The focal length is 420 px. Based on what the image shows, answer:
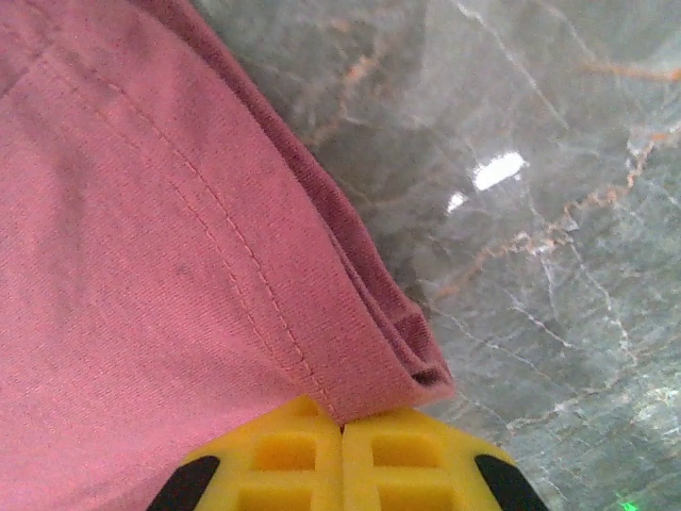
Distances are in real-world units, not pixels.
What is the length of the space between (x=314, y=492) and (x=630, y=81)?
8.7 cm

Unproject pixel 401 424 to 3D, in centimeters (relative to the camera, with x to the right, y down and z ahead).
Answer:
(1.0, 3.0, 7.3)

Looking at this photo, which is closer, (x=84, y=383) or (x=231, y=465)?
(x=231, y=465)

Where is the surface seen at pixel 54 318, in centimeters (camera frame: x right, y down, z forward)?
(-6.8, 1.6, 9.7)

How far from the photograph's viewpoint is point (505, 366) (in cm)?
10.8

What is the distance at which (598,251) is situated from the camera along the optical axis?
92mm

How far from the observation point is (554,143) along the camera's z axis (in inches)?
3.17

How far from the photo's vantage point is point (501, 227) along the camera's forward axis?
89mm

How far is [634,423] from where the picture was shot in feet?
0.394

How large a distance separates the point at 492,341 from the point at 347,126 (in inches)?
2.53

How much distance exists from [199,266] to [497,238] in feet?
0.210

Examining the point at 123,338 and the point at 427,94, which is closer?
the point at 427,94

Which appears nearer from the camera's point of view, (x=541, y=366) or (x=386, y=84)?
(x=386, y=84)

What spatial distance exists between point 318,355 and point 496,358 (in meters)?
0.052

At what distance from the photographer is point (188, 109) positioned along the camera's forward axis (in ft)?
0.243

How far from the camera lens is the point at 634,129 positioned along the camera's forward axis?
0.080 m

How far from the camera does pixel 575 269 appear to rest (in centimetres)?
9.5

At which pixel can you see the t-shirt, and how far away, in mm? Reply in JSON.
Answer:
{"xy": [138, 213], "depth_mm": 84}
